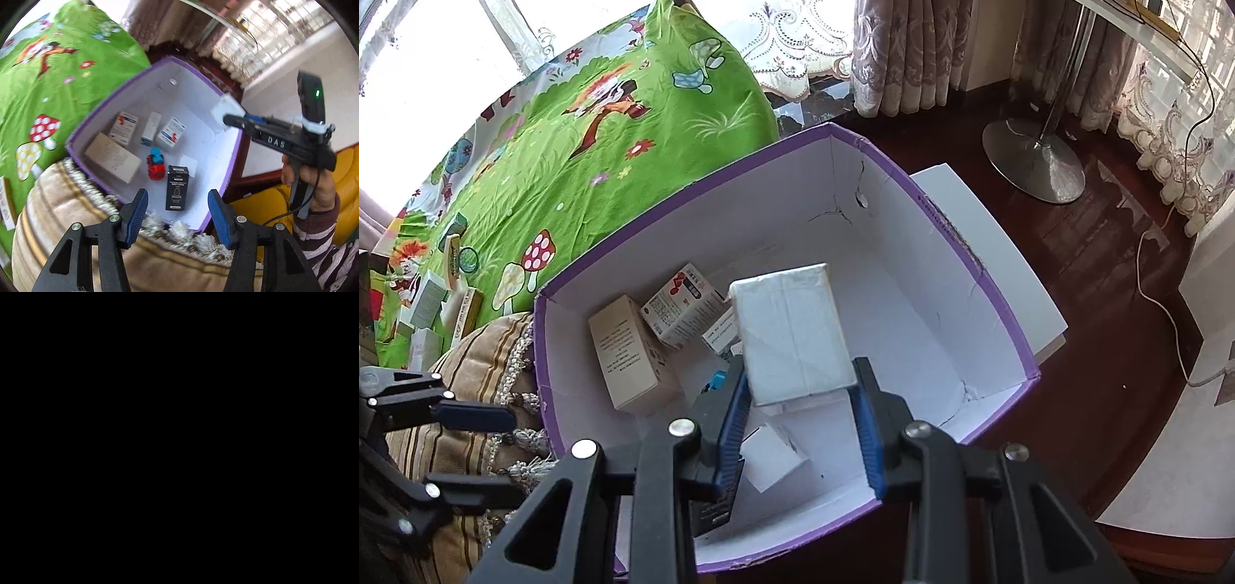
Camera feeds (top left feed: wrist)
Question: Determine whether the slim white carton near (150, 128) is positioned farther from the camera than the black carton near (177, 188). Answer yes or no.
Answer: Yes

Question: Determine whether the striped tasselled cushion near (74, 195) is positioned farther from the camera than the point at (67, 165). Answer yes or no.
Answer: No

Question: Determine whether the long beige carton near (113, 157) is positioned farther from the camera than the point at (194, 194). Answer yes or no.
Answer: No

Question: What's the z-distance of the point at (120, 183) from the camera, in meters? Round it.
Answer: 0.25 meters

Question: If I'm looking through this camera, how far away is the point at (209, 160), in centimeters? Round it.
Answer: 36 centimeters

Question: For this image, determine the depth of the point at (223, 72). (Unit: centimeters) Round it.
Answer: 137 centimeters

